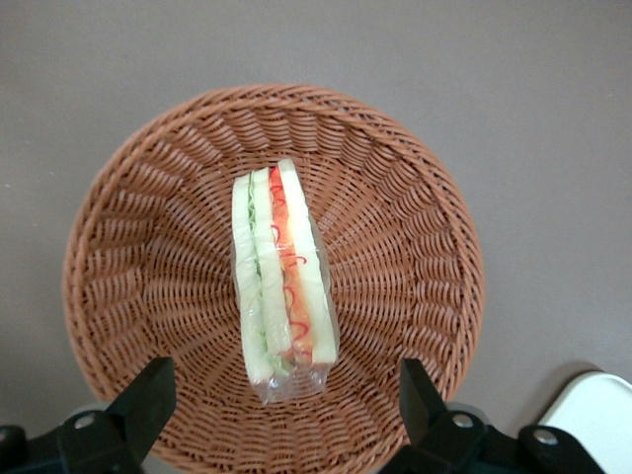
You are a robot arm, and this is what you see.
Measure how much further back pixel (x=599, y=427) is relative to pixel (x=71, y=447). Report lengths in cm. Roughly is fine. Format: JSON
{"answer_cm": 25}

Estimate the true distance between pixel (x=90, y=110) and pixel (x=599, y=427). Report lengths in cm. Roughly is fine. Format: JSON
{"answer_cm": 51}

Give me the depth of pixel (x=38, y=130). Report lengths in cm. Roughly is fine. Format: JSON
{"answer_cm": 30}

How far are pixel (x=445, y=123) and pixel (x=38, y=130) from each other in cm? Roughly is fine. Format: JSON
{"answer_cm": 33}

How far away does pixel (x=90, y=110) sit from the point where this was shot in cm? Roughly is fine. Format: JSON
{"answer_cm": 30}

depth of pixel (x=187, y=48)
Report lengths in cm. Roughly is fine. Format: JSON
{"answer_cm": 30}

